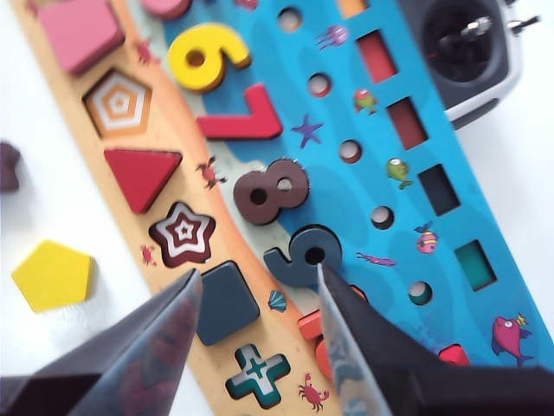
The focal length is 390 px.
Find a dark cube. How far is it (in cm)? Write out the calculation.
Pixel: (228, 302)
Edges: (204, 273), (233, 332)
Size in pixels = √((233 - 204)² + (332 - 273)²) = 66 px
Actual size ≈ 3.6 cm
Distance from the camera = focal length × actual size / size in pixels = 390 × 3.6 / 66 = 21.3 cm
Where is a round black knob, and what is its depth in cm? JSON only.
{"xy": [464, 44], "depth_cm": 24.6}
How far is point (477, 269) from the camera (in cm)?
22.7
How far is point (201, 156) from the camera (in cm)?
22.1
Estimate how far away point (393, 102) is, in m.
0.221
